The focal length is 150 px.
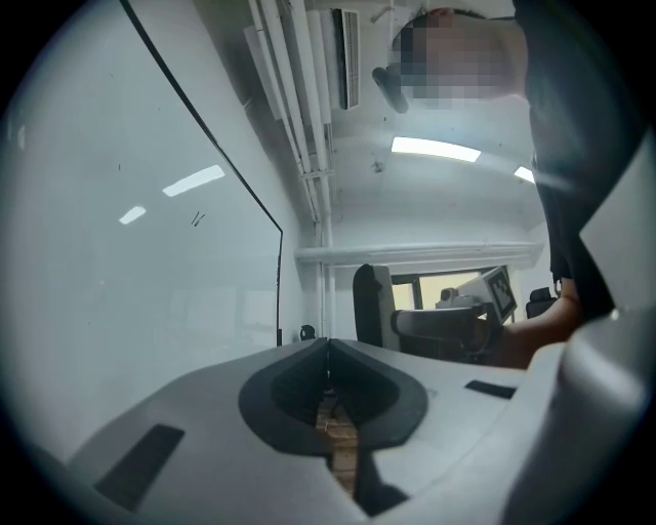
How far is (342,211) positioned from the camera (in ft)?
9.43

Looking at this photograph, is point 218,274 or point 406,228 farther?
point 406,228

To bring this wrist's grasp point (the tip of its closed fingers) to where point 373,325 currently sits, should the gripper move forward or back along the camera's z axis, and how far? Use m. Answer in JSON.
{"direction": "forward", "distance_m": 0.038}

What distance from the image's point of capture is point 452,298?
188mm

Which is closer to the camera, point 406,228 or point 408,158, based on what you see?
point 408,158

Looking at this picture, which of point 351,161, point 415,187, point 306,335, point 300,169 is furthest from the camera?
point 415,187

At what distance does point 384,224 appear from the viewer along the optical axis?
108.91 inches

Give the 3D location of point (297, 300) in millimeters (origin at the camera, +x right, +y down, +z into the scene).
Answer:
(-454, 569, 2239)

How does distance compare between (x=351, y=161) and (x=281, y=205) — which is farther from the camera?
(x=351, y=161)

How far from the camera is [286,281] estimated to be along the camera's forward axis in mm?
1838

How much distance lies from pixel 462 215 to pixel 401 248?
218.7 cm

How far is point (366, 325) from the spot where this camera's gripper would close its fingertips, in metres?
0.06

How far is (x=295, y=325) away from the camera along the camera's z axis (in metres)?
2.04

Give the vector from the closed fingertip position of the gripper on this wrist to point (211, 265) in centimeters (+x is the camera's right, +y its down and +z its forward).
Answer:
(-33.1, -4.7, 26.0)

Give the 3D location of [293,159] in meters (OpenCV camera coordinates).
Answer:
(-0.548, -1.639, 2.154)

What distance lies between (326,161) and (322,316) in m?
2.07

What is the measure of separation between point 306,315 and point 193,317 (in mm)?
2181

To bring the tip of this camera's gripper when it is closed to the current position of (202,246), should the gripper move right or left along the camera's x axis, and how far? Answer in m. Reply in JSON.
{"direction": "left", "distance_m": 0.336}

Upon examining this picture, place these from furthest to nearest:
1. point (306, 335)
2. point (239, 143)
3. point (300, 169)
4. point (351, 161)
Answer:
point (351, 161)
point (306, 335)
point (300, 169)
point (239, 143)

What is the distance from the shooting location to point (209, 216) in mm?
362

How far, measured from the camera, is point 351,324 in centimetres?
235.7

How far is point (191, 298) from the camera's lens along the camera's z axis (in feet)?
0.95

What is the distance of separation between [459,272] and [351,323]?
259.3cm

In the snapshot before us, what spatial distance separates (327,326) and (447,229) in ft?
9.87

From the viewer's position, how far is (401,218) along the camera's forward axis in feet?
9.17

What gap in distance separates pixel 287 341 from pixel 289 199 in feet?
6.24

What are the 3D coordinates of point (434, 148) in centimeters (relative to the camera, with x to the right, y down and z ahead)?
(124.5, -135.3, 136.2)
